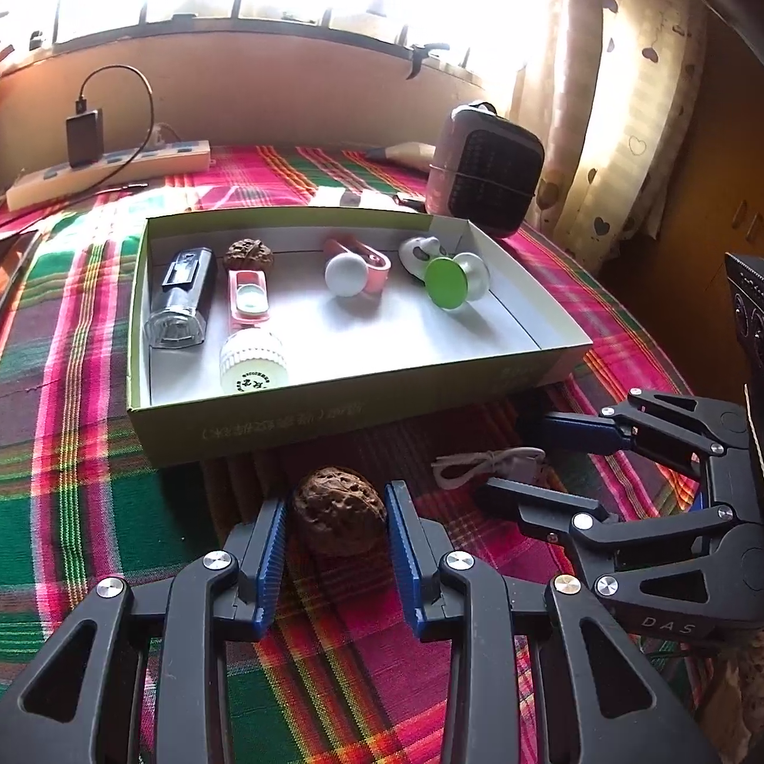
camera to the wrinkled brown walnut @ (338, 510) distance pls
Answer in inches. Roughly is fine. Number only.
4
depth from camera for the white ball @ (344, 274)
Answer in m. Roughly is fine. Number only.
0.19
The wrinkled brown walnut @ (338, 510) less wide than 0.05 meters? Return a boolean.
true
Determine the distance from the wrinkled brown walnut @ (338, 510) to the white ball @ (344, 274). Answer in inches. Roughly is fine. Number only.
5
